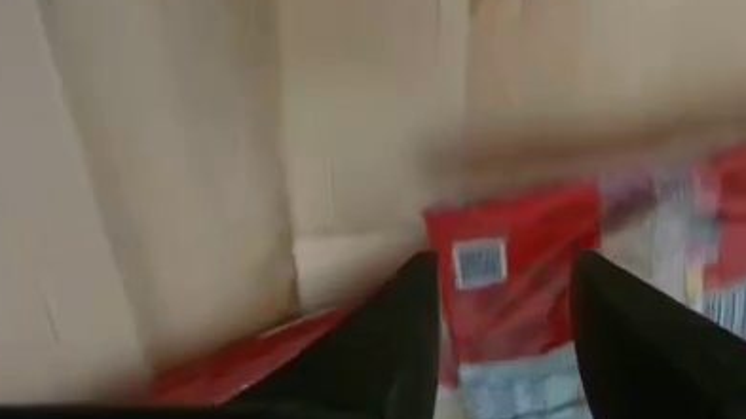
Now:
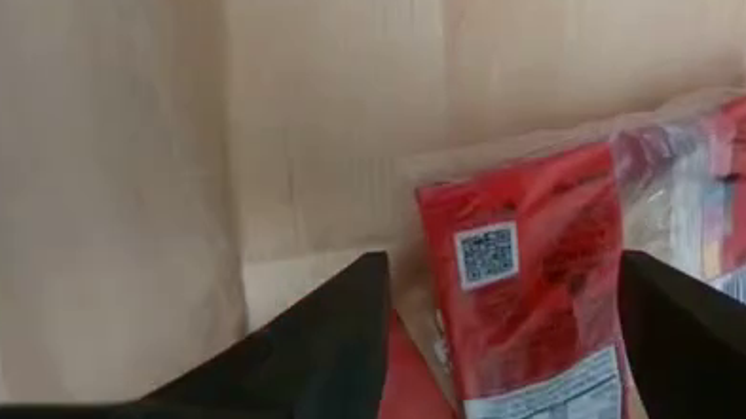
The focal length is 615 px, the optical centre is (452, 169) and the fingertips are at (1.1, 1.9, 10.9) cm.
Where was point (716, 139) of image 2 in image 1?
[705, 185]
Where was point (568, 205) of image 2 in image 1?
[555, 231]
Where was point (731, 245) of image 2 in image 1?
[715, 270]
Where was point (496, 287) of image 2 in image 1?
[487, 288]
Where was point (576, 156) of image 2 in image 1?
[565, 192]
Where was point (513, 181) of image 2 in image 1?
[507, 209]
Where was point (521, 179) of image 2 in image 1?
[514, 208]
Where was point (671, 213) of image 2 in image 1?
[654, 242]
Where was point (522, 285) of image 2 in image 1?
[510, 288]
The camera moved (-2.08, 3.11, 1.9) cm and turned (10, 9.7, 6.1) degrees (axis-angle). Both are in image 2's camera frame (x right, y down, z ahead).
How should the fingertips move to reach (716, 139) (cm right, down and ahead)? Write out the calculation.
Same point in image 1: (705, 185)
Lens distortion: small
Without the rotation = (705, 185) rotated by (-10, -9.7, -6.1) degrees = (599, 269)
Parallax in y = 269 - 139 = 130 px
Pixels from centre = 269 - 169 = 100 px
Depth = (focal length * move down - pixels from centre * move ahead) / parallax = (615 * 3.11 - 100 * 1.9) / 130 = (1912.65 - 190) / 130 = 1722.65 / 130 = 13.3 cm
Right of the camera = (x - centre x) * depth / focal length = (716 - 452) * 13.3 / 615 = 5.7 cm
Down from the camera = (y - centre y) * depth / focal length = (139 - 169) * 13.3 / 615 = -0.6 cm
From the fingertips = (right, down, depth) - fingertips = (5.7, -0.6, 13.3) - (1.1, 1.9, 10.9) = (4.6, -2.5, 2.4) cm
Would closing now pinch that exact spot? no
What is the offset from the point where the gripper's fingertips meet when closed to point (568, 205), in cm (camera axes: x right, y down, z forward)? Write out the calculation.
Same point in image 1: (555, 231)
Lens distortion: small
Without the rotation = (555, 231) rotated by (-10, -9.7, -6.1) degrees = (463, 335)
Parallax in y = 335 - 205 = 130 px
Pixels from centre = 335 - 169 = 166 px
Depth = (focal length * move down - pixels from centre * move ahead) / parallax = (615 * 3.11 - 166 * 1.9) / 130 = (1912.65 - 315.4) / 130 = 1597.25 / 130 = 12.3 cm
Right of the camera = (x - centre x) * depth / focal length = (568 - 452) * 12.3 / 615 = 2.3 cm
Down from the camera = (y - centre y) * depth / focal length = (205 - 169) * 12.3 / 615 = 0.7 cm
From the fingertips = (right, down, depth) - fingertips = (2.3, 0.7, 12.3) - (1.1, 1.9, 10.9) = (1.2, -1.2, 1.4) cm
Would closing now pinch that exact spot? no
